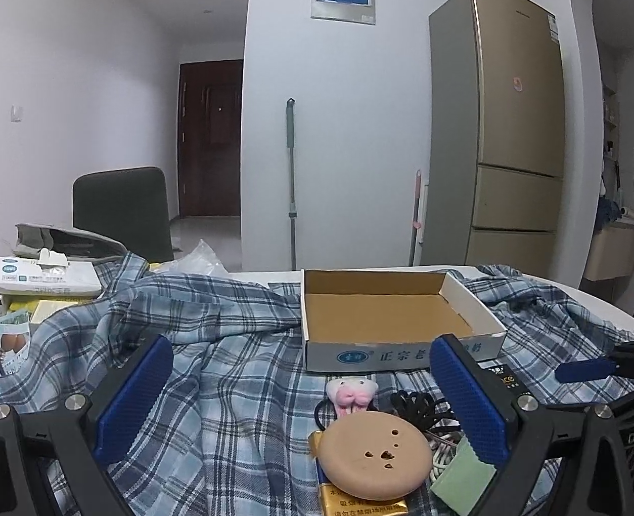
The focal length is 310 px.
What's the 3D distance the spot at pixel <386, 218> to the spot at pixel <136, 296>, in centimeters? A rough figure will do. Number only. 142
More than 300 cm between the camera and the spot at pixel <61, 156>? No.
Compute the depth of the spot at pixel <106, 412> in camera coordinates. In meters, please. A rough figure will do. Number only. 0.06
